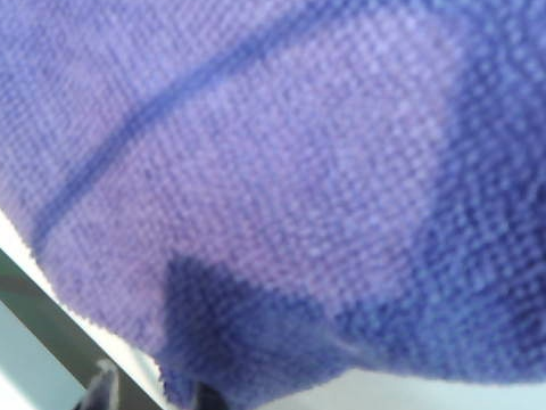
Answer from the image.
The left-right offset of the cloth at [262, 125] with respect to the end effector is 0.7 in right.
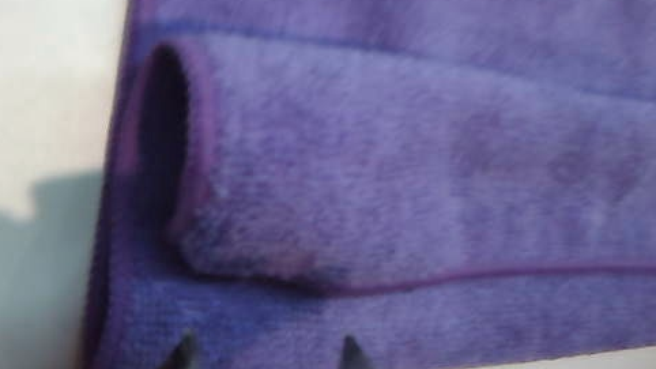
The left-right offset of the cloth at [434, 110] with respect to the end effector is 1.4 in right.
